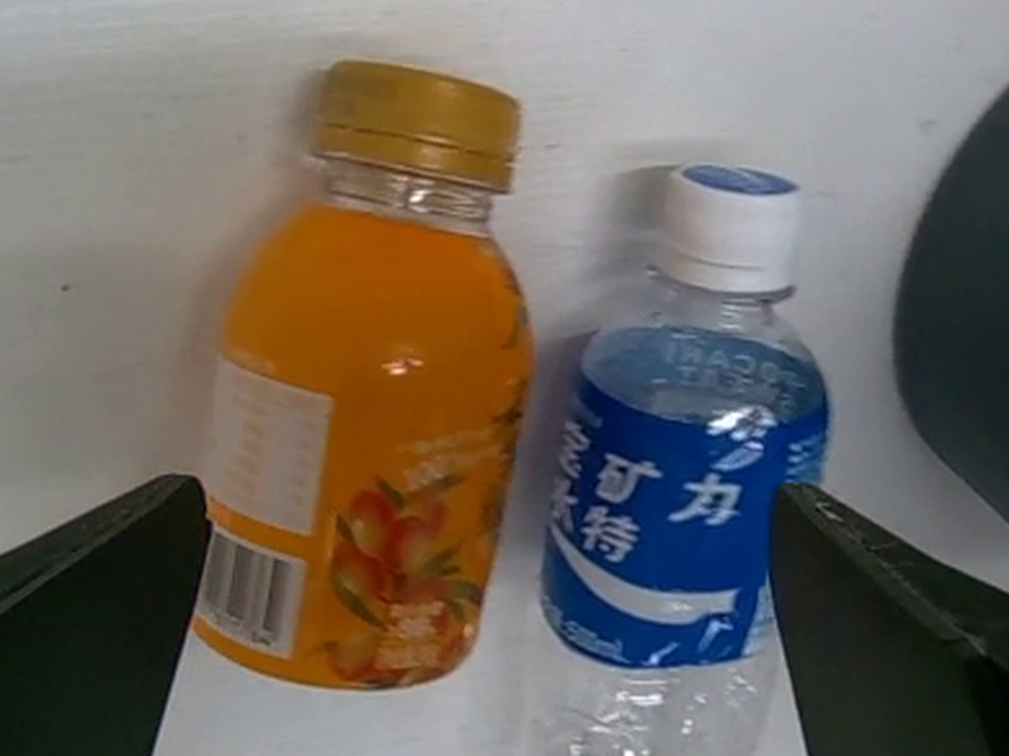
> Does the orange bottle at (372, 378) measure wider than 30 millimetres across? Reply YES or NO.
YES.
> distance camera the orange bottle at (372, 378)
Roughly is fine. Say it as you would aloud.
One hundred seventy-eight millimetres.
> The orange bottle at (372, 378), length end to end? Roughly is fine. Say it as you would aloud.
One hundred thirteen millimetres.
